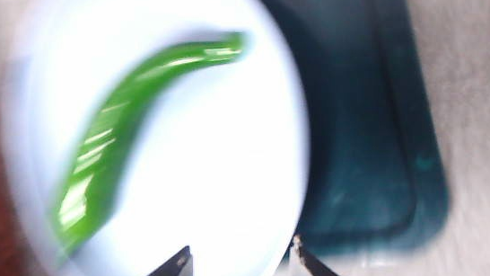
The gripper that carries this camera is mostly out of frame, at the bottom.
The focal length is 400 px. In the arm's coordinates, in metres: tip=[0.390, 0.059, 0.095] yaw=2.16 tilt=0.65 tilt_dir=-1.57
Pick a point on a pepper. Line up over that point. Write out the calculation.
Pepper: pixel (84, 208)
Where the gripper would land: (334, 237)
Offset right in the image ≈ -0.138 m
Offset up in the image ≈ 0.008 m
Image right, in the arm's axes = (cos(yaw), sin(yaw)) = (cos(2.16), sin(2.16)) = (-0.556, 0.831)
Image up, in the arm's axes = (-sin(yaw), cos(yaw)) = (-0.831, -0.556)
Move = offset right · image right + offset up · image up = -0.138 · (-0.556, 0.831) + 0.008 · (-0.831, -0.556) = (0.070, -0.119) m
Target = tip + move = (0.390, 0.059) + (0.070, -0.119) = (0.460, -0.060) m
Distance to move = √(0.070² + (-0.119)²) = 0.138 m
Lined up already (within 0.02 m)? 0.138 ≥ 0.02, so no
